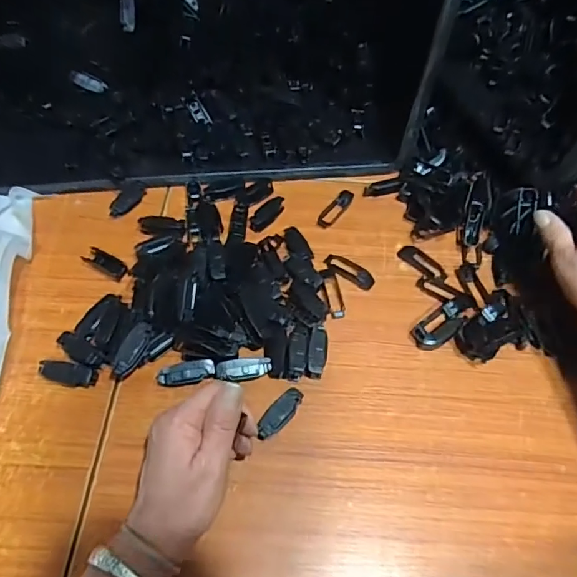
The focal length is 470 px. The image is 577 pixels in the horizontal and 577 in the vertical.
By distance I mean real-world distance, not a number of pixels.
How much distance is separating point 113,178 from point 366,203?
286mm

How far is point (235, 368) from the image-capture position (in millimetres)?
421

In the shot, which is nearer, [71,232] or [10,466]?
[10,466]

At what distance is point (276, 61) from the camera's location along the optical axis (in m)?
0.60

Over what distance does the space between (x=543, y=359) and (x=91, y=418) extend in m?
0.41

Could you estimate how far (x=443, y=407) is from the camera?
0.42m

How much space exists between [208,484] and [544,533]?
0.867 ft

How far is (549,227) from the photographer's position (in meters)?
0.43

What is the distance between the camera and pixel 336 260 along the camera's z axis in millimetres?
505

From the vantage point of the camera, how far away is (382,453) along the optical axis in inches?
15.79

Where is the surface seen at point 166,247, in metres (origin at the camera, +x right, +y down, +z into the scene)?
(-0.125, -0.042, 0.483)

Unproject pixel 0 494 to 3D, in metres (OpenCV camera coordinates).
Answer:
(-0.226, 0.162, 0.373)

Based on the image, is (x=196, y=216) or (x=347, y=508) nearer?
(x=347, y=508)

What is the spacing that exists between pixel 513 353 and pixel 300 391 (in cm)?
20.7

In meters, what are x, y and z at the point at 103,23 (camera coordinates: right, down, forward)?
(-0.232, -0.333, 0.588)

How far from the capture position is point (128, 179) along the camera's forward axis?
530mm

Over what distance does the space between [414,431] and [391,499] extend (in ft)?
0.20

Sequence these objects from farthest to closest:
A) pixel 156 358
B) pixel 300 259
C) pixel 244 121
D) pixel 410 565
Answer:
1. pixel 244 121
2. pixel 300 259
3. pixel 156 358
4. pixel 410 565

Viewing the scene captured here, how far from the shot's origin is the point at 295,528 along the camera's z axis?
0.37 m

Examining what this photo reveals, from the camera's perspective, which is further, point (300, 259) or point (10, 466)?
point (300, 259)

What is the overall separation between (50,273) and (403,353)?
1.196 feet

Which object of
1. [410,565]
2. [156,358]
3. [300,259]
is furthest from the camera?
[300,259]

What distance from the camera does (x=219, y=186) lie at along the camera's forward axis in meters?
0.54
